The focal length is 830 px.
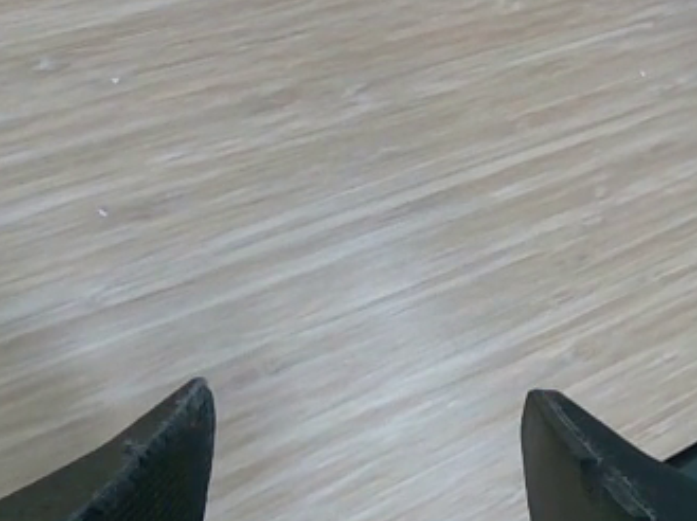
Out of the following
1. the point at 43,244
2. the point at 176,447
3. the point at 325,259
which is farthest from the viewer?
the point at 325,259

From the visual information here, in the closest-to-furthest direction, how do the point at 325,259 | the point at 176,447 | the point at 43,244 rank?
1. the point at 176,447
2. the point at 43,244
3. the point at 325,259

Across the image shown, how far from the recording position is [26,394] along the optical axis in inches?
9.64

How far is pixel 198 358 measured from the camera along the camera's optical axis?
263 millimetres

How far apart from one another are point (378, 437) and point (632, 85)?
0.581 feet

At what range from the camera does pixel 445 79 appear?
307 millimetres

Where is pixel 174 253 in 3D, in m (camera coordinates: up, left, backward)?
(0.002, 0.054, -0.265)

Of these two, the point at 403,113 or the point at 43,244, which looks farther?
the point at 403,113

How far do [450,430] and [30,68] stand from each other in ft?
0.59

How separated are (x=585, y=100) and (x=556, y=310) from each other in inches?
3.35

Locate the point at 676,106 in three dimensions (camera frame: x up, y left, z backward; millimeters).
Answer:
(64, -137, -341)

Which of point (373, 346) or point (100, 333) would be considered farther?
point (373, 346)

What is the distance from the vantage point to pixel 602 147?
326mm

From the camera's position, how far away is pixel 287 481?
266 mm

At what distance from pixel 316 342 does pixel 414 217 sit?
5.7 cm

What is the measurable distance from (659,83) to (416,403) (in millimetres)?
171

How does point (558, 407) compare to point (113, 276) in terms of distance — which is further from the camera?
point (113, 276)

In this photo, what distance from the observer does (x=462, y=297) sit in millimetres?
296

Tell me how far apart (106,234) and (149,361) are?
0.04 m

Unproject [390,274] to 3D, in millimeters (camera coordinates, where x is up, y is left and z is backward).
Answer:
(-5, -15, -288)

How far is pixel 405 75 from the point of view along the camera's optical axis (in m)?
0.30

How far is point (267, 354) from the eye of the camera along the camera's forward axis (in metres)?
0.27

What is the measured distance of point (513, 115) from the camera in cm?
31.4
